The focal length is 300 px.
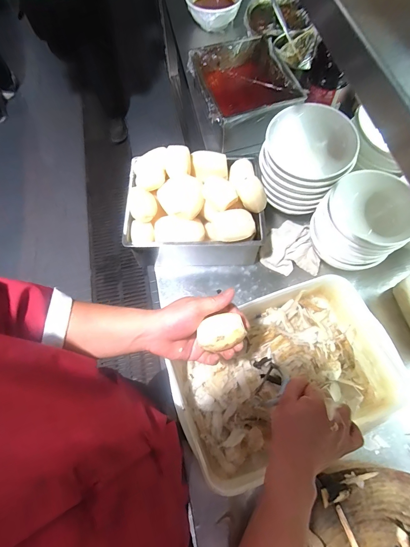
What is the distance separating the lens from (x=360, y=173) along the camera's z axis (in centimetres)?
61.4

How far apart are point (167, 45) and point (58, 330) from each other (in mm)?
2098

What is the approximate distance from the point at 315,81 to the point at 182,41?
25.44 inches

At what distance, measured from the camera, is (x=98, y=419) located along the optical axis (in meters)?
0.317

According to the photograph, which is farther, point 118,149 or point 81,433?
point 118,149

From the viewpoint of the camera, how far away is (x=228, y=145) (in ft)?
2.768

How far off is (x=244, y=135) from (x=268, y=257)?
0.359 m

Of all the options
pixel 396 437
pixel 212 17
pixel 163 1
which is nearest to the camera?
pixel 396 437

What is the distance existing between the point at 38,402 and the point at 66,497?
8.3 centimetres

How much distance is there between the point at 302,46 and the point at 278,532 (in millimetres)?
1148

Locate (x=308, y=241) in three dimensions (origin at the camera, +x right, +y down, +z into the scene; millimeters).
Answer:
(247, -77, 715)

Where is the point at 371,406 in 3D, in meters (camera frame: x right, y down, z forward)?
(0.319, 0.255, 0.574)

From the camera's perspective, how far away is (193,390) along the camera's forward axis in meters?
0.566

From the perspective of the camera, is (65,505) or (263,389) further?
(263,389)

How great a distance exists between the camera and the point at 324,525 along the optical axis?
470mm

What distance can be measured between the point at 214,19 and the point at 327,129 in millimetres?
688

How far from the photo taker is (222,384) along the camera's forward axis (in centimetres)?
55.1

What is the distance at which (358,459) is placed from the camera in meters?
0.577

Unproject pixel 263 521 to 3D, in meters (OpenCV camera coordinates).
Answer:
(0.065, 0.275, 0.333)

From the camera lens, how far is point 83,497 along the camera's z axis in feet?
0.799

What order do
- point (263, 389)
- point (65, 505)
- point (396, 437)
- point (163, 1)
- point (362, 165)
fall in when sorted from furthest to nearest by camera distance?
point (163, 1), point (362, 165), point (396, 437), point (263, 389), point (65, 505)

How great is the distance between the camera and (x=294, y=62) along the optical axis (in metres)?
0.889

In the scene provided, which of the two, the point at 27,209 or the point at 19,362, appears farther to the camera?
the point at 27,209
